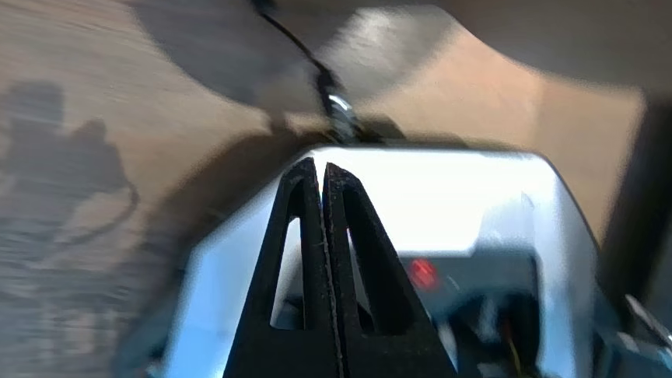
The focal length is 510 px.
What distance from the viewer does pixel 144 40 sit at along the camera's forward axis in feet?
2.18

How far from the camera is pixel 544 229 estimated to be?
560 mm

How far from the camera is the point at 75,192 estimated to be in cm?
66.6

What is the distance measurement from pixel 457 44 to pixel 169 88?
0.43 m

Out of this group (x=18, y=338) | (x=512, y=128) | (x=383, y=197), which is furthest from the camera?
(x=512, y=128)

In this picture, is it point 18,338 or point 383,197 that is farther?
point 18,338

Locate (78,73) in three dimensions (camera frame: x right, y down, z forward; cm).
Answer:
(-34.5, -15.6, 64.4)

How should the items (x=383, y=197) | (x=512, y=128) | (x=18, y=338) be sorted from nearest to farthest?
(x=383, y=197)
(x=18, y=338)
(x=512, y=128)

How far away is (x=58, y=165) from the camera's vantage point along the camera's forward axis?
2.145 feet

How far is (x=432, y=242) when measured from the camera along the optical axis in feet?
1.73

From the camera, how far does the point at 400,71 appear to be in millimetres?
761

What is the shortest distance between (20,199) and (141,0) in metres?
0.32

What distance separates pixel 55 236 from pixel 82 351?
18.2 cm

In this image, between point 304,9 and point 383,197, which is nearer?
point 383,197

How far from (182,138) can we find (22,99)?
8.46 inches

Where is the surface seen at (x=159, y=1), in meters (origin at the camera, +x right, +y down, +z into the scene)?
(-0.239, -0.255, 0.663)

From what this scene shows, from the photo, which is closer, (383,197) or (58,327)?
(383,197)

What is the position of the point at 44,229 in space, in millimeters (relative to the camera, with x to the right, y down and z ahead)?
(-406, 57, 661)

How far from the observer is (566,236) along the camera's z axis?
1.859ft

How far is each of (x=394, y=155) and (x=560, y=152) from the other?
0.46 m

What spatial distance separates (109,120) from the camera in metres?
0.67

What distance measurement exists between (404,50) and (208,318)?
0.48 m

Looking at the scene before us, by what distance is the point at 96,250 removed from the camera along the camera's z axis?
68.7 centimetres
